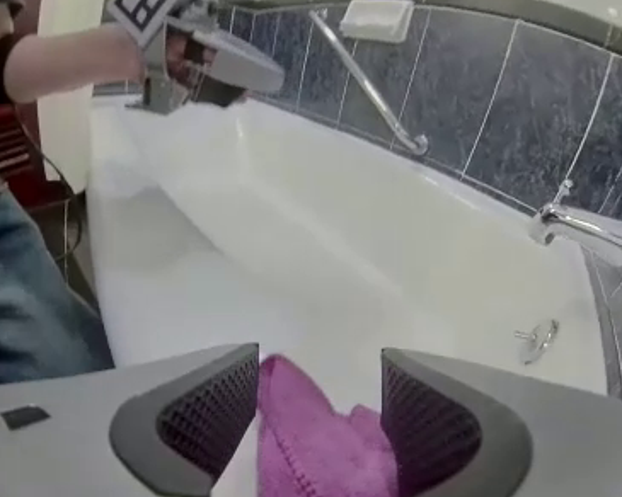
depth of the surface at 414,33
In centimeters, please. 52.0 centimeters or so.
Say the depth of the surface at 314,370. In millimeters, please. I'd estimate 533 millimeters.
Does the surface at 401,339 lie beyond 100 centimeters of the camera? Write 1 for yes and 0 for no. 0
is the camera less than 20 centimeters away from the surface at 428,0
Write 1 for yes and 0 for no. 0
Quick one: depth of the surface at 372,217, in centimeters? The camera is 76.5 centimeters from the surface at 372,217.
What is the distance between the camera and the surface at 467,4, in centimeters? About 39.2 centimeters.
